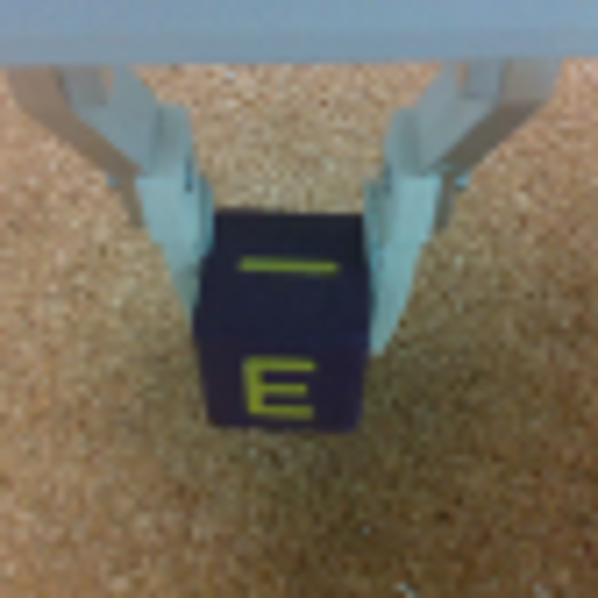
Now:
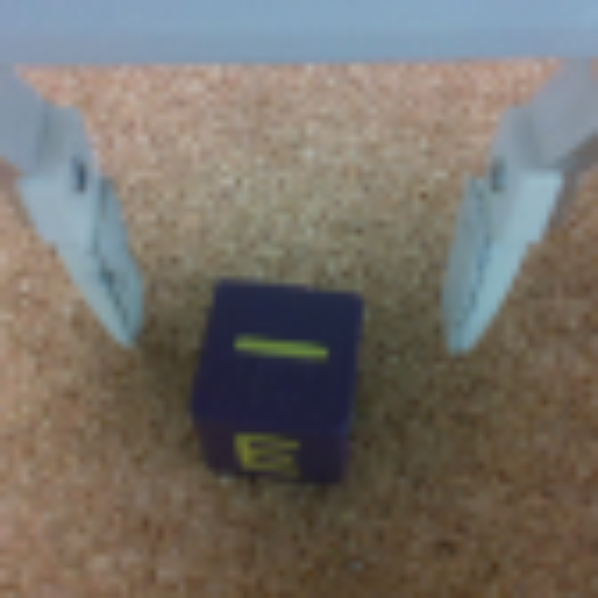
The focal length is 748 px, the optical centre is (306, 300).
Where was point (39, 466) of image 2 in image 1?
[90, 437]
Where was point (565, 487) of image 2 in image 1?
[552, 467]
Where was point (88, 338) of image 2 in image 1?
[134, 328]
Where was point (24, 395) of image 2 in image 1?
[78, 377]
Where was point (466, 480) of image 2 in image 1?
[463, 459]
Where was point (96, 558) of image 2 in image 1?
[139, 518]
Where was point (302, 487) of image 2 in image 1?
[318, 461]
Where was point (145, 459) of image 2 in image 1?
[182, 432]
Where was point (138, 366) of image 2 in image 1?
[177, 354]
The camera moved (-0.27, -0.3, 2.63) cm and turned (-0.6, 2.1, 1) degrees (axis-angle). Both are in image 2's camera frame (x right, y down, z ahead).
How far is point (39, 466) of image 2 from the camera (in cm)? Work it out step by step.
Match in image 1: (90, 437)
Lens distortion: small
Corrected for the turn = (90, 437) rotated by (0.6, -2.1, -1) degrees = (63, 434)
Shift in y = 434 - 466 = -32 px
Pixels from centre = 434 - 300 = 134 px
Depth = (focal length × move down - pixels from centre × move ahead) / shift = (748 × (-0.3) - 134 × 2.63) / (-32) = (-224.4 - 352.42) / (-32) = -576.82 / (-32) = 18.0 cm
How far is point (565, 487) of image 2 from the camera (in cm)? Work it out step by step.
Match in image 1: (552, 467)
Lens distortion: small
Corrected for the turn = (552, 467) rotated by (0.6, -2.1, -1) degrees = (524, 453)
Shift in x = 524 - 565 = -41 px
Pixels from centre = 524 - 306 = 218 px
Depth = (focal length × move right - pixels from centre × move ahead) / shift = (748 × (-0.27) - 218 × 2.63) / (-41) = (-201.96 - 573.34) / (-41) = -775.3 / (-41) = 18.9 cm
